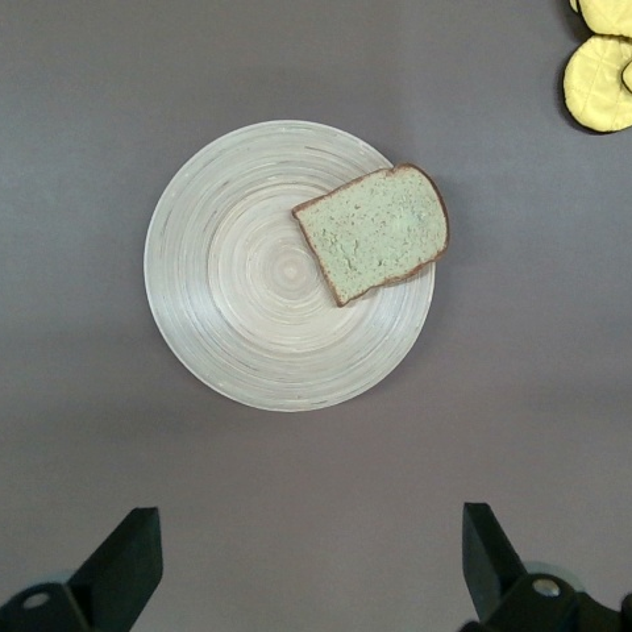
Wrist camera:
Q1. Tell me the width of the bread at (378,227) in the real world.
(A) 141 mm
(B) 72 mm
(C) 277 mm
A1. A

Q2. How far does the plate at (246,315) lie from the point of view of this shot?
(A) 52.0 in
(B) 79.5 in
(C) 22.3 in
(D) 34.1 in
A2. C

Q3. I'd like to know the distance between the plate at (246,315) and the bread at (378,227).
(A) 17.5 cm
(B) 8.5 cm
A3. A

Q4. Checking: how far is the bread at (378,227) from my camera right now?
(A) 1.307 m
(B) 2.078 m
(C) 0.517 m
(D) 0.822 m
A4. C

